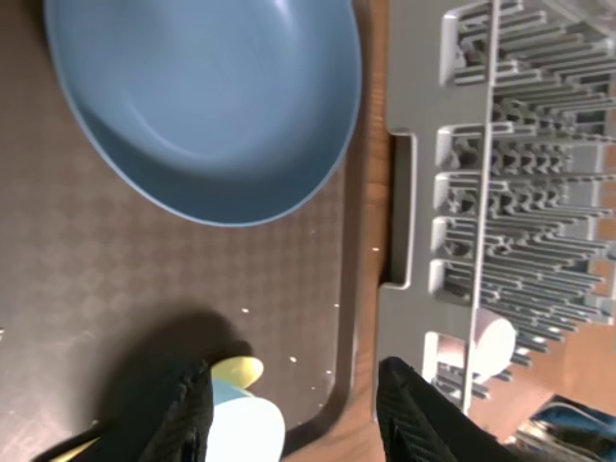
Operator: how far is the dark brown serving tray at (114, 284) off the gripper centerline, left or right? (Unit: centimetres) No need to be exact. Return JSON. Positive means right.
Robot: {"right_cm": -11}
